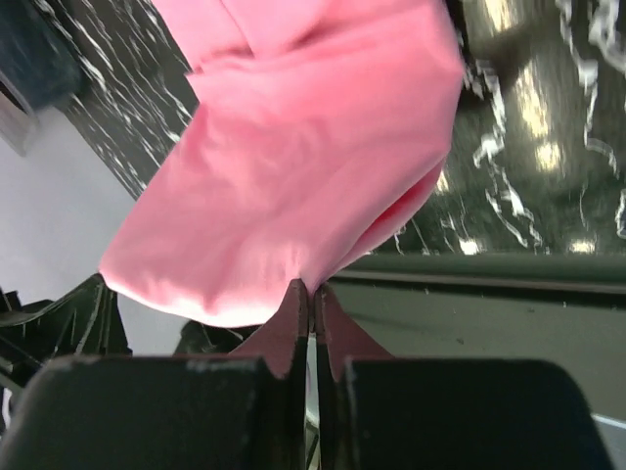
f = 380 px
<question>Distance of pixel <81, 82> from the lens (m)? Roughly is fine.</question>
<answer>0.51</answer>
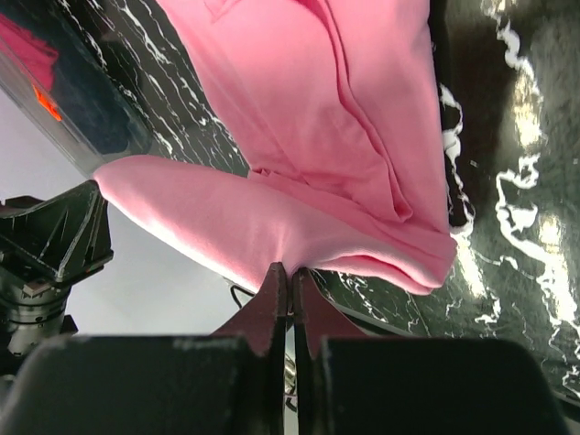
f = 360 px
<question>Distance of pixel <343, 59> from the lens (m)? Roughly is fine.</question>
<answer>0.20</answer>
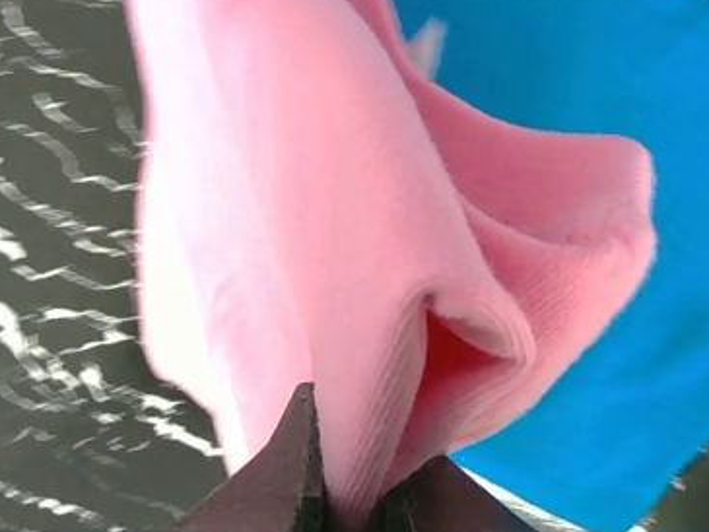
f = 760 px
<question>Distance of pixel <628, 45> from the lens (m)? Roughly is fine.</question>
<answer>0.24</answer>
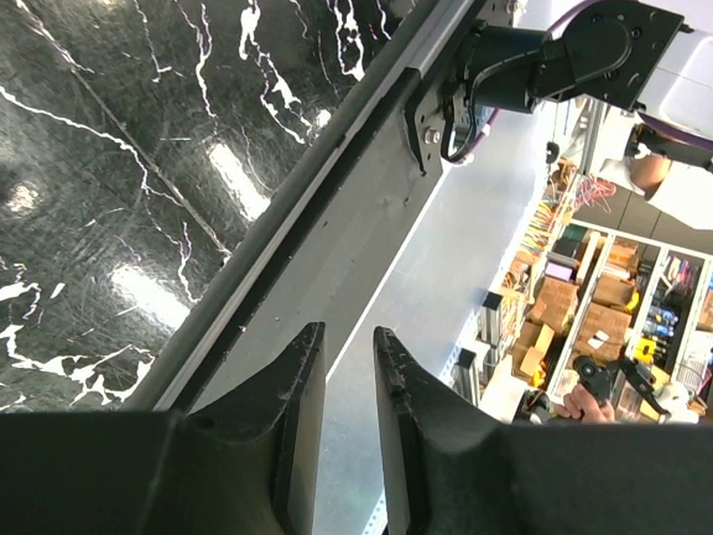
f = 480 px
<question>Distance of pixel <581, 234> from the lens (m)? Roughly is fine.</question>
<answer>3.98</answer>
